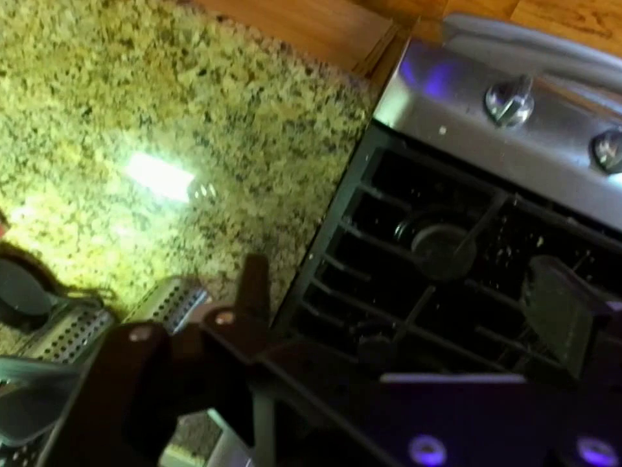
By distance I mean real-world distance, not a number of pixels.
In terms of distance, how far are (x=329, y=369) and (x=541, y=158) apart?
0.491m

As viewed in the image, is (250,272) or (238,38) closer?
(250,272)

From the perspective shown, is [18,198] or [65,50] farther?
[18,198]

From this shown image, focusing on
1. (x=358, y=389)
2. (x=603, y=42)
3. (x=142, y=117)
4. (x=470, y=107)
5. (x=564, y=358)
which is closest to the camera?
(x=358, y=389)

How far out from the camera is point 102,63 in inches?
22.78

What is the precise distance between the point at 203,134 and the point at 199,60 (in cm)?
8.9

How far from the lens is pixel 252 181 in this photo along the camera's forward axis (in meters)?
0.615

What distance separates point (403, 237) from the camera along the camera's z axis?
0.598 meters

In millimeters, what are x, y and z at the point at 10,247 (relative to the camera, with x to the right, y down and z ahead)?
(-489, 23, 773)

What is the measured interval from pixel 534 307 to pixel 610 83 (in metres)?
0.494

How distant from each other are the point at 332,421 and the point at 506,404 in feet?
0.117

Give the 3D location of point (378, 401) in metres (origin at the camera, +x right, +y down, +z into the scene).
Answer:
(0.011, 0.028, 0.080)

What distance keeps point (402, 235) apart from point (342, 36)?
0.391 metres

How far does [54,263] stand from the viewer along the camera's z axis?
77.2cm

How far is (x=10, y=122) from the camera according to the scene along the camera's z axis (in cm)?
64.9

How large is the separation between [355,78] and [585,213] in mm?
296

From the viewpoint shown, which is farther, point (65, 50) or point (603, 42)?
point (603, 42)

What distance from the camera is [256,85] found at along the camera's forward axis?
551mm

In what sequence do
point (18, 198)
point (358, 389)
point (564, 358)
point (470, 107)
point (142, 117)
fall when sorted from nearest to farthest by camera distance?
1. point (358, 389)
2. point (564, 358)
3. point (470, 107)
4. point (142, 117)
5. point (18, 198)

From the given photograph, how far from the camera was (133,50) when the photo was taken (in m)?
0.562

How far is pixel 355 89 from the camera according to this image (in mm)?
535

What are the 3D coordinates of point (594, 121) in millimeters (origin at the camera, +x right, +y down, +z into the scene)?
(299, -118, 503)

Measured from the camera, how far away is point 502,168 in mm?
519
